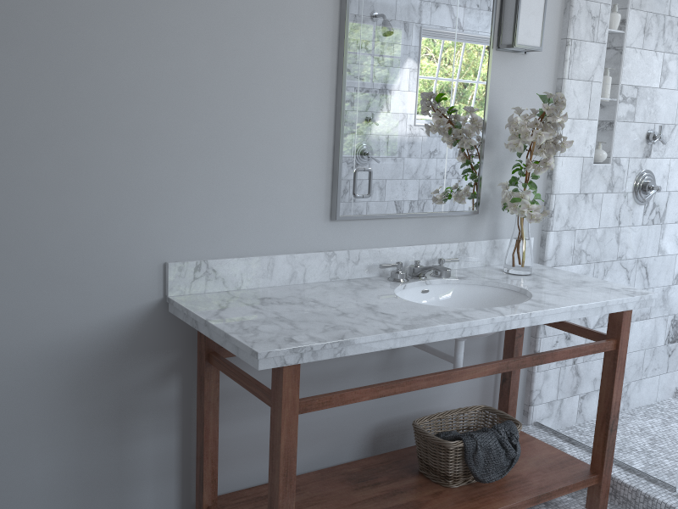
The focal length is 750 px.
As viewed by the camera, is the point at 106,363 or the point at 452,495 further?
the point at 452,495

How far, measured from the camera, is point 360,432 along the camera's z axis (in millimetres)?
2944

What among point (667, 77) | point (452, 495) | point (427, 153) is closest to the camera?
point (452, 495)

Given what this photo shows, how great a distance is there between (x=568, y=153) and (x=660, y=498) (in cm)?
368

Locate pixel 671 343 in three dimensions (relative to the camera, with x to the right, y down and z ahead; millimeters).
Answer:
(2429, 647, 5478)

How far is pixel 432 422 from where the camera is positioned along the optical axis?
2865mm

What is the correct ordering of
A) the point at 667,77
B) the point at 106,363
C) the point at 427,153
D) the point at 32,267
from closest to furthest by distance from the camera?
the point at 32,267 → the point at 106,363 → the point at 427,153 → the point at 667,77

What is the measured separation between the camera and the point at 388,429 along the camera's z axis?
3023 mm

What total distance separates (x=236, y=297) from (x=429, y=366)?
1025 millimetres

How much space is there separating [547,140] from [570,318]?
0.70 meters

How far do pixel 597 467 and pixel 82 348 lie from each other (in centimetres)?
194

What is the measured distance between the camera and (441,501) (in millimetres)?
2604

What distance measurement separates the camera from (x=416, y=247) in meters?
2.91

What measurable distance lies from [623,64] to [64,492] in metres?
5.42

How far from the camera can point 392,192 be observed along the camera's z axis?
2.79 metres

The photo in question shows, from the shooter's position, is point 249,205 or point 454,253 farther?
point 454,253

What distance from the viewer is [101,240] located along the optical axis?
2249mm

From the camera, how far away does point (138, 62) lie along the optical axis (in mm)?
2218

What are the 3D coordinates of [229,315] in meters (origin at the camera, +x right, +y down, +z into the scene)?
(-0.32, 0.18, 2.20)

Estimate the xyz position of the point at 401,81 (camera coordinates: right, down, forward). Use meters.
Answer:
(0.22, -0.62, 2.72)

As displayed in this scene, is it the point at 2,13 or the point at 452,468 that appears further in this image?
the point at 452,468

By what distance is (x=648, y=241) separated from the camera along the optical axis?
5575 millimetres

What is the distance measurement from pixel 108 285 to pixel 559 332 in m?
4.18
